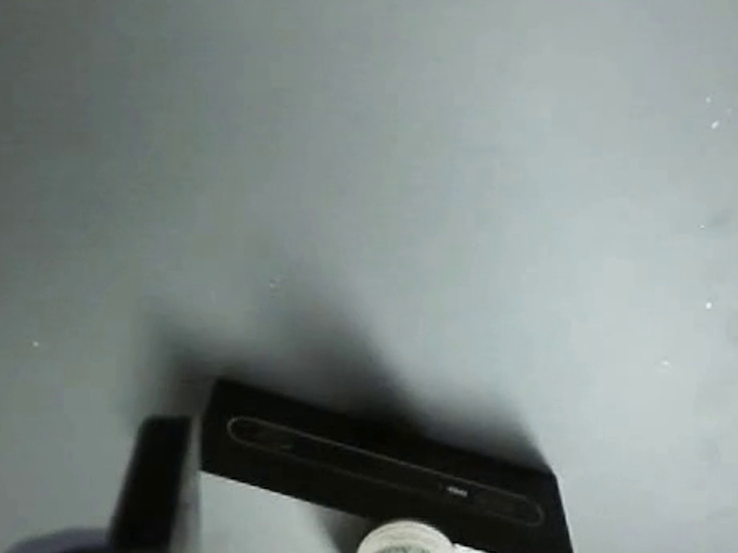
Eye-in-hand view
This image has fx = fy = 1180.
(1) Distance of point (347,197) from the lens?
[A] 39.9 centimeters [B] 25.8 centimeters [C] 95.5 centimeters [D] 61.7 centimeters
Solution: [D]
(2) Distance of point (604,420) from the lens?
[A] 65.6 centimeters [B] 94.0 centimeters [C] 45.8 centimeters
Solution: [A]
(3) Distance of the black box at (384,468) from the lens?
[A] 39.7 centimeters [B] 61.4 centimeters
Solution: [B]
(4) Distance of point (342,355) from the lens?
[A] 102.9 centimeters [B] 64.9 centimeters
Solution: [B]
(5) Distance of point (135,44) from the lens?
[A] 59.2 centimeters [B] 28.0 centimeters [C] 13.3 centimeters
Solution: [A]
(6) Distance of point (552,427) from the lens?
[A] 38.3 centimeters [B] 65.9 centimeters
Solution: [B]
